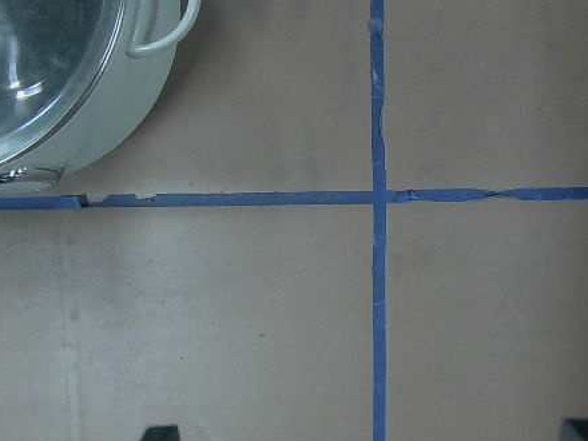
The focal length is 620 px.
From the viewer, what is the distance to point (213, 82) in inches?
18.60

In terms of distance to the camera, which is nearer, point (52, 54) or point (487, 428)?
point (52, 54)

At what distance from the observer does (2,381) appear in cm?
50.9

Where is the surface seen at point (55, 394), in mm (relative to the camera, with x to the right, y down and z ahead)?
(-191, 140, 509)

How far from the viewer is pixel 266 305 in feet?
1.612

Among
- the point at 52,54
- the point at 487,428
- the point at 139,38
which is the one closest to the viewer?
the point at 139,38

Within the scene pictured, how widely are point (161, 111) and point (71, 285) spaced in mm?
155

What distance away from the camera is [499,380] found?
490mm

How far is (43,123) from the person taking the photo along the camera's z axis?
13.86 inches

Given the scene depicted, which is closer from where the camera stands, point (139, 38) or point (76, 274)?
point (139, 38)

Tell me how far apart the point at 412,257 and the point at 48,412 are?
31.8cm

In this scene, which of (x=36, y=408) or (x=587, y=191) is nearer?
(x=587, y=191)

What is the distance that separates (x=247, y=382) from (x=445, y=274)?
0.180m

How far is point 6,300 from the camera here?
501mm

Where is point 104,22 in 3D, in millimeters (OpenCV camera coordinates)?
(-104, -109, 343)

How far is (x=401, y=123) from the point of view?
0.469 metres

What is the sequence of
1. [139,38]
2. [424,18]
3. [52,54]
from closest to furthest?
[139,38] → [52,54] → [424,18]

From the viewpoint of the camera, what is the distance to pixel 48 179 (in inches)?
16.14

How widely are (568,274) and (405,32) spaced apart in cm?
22.7

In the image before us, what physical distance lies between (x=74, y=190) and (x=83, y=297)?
0.085 metres

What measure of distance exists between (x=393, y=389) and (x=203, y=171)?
229 mm

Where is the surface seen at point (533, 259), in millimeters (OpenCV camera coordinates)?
(188, 31, 477)

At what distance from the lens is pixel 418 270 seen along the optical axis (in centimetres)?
48.2
